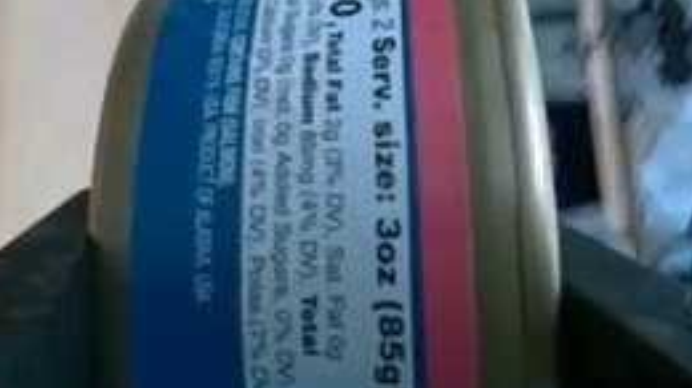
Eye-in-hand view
Distance between the spot at pixel (65,184) and the tin at (328,251) please
1) 1.0 feet
2) 0.5 feet
3) 2.0 feet
Answer: 1)
At what distance from the camera does the spot at pixel (685,126) appear?
1) 2.8 feet
2) 11.9 feet
3) 5.8 feet
4) 1.3 feet
Answer: 2)
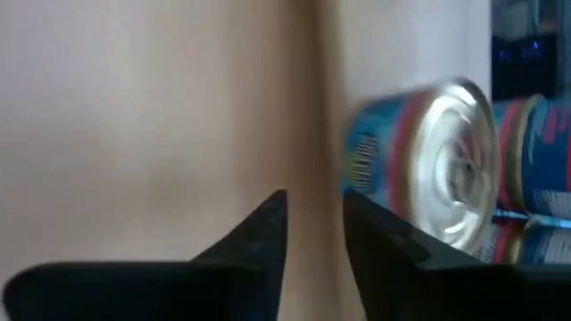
Distance between the spot at pixel (301,185) and the silver-lidded tin at (446,165) please
1) 0.8 feet
2) 0.3 feet
3) 0.4 feet
4) 0.6 feet
Answer: 2)
At what distance from the camera does the silver-lidded tin at (446,165) appear?
1) 3.6 feet
2) 0.4 feet
3) 0.9 feet
4) 1.8 feet
Answer: 2)
